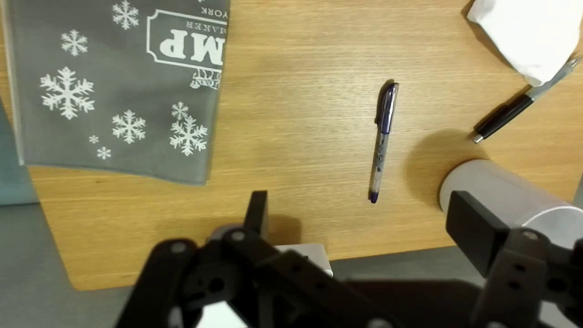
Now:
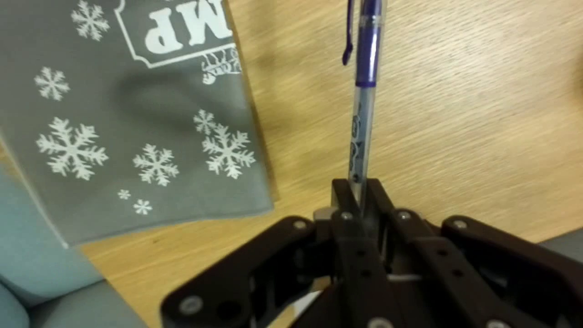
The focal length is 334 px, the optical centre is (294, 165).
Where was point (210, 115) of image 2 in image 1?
[186, 107]
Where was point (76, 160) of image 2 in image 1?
[67, 102]
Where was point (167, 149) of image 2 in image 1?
[142, 118]
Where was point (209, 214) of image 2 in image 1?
[155, 174]
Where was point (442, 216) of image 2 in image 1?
[311, 223]
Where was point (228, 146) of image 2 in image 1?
[191, 132]
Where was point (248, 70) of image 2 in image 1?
[221, 88]
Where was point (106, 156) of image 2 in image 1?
[93, 108]
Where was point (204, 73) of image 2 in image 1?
[193, 80]
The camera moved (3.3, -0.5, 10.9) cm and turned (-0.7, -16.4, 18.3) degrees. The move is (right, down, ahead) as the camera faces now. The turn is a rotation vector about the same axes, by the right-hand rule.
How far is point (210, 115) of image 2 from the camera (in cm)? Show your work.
Match in image 1: (186, 107)
Lens distortion: small
With the camera's turn undone = (186, 107) rotated by (0.7, 16.4, -18.3) degrees = (271, 126)
Parallax in x = 271 − 210 = 61 px
Pixels from centre = 271 − 294 = -23 px
Depth = (focal length × move right − pixels from centre × move ahead) ÷ parallax = (334 × 3.3 − (-23) × 10.9) ÷ 61 = (1102.2 − (-250.7)) ÷ 61 = 1352.9 ÷ 61 = 22.2 cm
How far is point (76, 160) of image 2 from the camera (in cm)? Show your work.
Match in image 1: (67, 102)
Lens distortion: small
With the camera's turn undone = (67, 102) rotated by (0.7, 16.4, -18.3) degrees = (178, 157)
Parallax in x = 178 − 76 = 102 px
Pixels from centre = 178 − 294 = -116 px
Depth = (focal length × move right − pixels from centre × move ahead) ÷ parallax = (334 × 3.3 − (-116) × 10.9) ÷ 102 = (1102.2 − (-1264.4)) ÷ 102 = 2366.6 ÷ 102 = 23.2 cm
